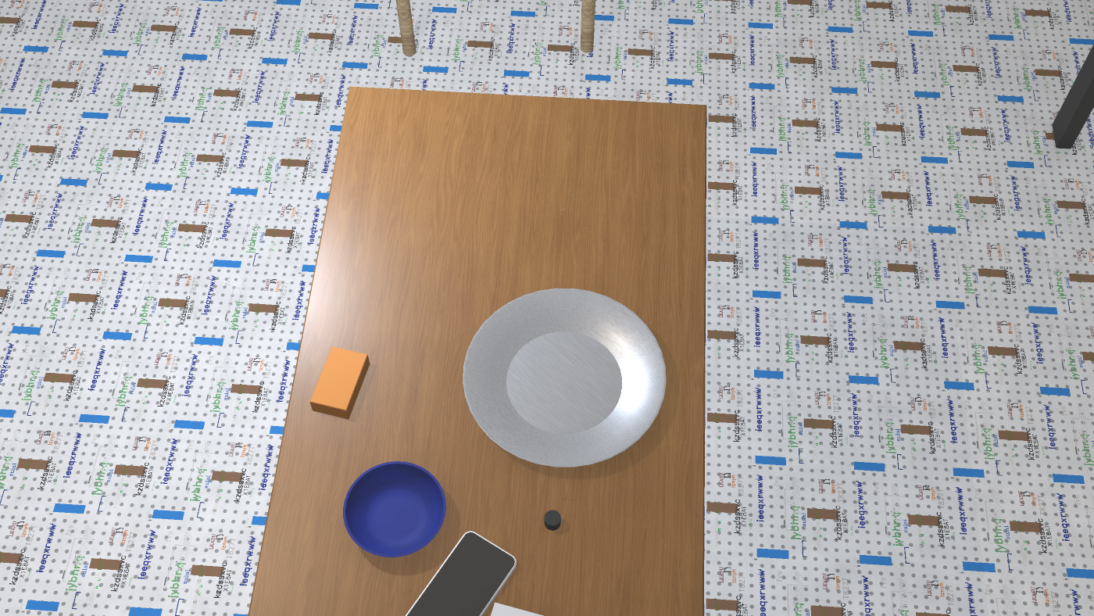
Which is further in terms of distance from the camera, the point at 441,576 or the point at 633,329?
the point at 633,329

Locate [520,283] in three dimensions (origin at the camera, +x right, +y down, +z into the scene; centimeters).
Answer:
(-3.4, -3.2, 170.8)

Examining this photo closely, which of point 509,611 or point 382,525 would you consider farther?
point 382,525

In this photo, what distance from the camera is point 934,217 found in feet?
8.40

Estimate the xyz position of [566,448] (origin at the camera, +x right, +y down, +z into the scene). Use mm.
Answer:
(23, 169, 1571)

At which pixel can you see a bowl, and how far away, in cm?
[394, 509], 153.9 cm

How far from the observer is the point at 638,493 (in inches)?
61.15

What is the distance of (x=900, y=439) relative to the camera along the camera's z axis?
230.9 centimetres

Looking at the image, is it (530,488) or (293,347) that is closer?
(530,488)

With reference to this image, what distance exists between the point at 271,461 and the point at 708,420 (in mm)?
777

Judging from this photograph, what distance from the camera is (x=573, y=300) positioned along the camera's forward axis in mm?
1673

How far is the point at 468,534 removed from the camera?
1518mm

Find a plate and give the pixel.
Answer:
(564, 377)

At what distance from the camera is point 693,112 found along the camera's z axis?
1859mm

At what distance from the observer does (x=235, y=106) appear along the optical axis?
2709mm

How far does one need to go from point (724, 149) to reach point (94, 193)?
126.6 centimetres

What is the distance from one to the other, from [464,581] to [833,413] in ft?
3.45

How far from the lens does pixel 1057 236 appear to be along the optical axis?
253.7 cm

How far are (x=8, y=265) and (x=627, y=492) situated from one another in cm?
150.7
